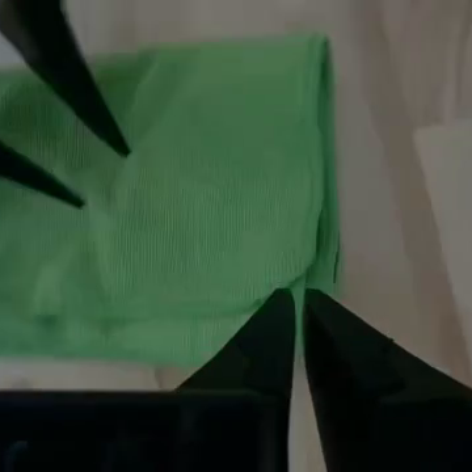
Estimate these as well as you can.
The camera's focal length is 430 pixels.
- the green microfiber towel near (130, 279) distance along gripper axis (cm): 8.5
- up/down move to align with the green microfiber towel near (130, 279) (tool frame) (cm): down by 3.1
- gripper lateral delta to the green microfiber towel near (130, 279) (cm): left by 7.5
